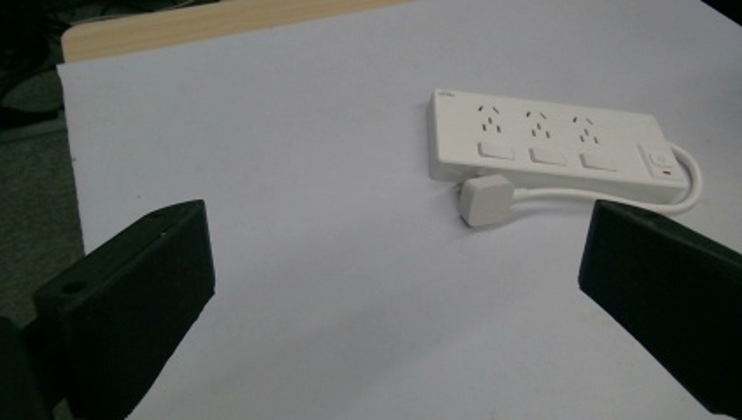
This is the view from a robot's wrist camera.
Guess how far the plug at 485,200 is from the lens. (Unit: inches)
10.9 in.

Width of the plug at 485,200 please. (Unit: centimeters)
3.8 cm.

